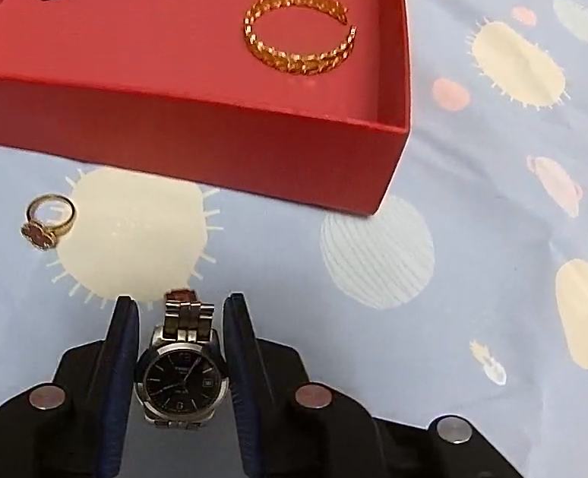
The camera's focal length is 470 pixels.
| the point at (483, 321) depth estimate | 17 centimeters. |
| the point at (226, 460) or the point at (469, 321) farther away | The point at (469, 321). |
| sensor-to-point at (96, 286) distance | 16 centimeters. |
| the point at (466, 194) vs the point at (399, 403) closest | The point at (399, 403). |
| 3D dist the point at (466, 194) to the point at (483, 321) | 5 centimeters. |
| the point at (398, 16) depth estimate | 17 centimeters. |
